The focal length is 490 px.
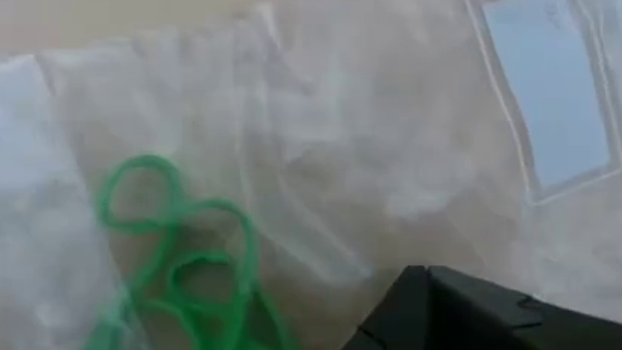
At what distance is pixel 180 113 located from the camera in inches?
3.79

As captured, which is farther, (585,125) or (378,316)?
(585,125)

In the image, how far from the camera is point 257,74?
0.098 metres

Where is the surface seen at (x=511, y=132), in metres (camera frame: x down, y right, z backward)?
(-0.009, 0.042, -0.100)

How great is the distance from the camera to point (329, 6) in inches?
3.82

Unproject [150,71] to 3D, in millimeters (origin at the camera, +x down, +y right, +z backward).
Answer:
(-19, -30, -98)

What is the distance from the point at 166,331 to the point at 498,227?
2.77 inches

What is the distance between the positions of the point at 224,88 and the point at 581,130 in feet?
0.252

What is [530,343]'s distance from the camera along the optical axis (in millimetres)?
56

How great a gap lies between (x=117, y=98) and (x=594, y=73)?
100 mm

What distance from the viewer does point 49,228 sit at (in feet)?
0.312

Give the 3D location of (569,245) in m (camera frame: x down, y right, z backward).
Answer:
(0.016, 0.058, -0.101)

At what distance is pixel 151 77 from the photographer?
0.323 feet

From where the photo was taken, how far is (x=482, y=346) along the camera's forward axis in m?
0.066

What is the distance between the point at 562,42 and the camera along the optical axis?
10.2 centimetres

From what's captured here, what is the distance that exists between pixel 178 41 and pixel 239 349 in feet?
0.198

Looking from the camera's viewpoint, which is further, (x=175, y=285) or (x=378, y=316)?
(x=175, y=285)

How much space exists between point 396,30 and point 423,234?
42mm

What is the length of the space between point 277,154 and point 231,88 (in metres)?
0.015

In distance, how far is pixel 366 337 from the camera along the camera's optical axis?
0.068m

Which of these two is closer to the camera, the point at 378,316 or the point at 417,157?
the point at 378,316
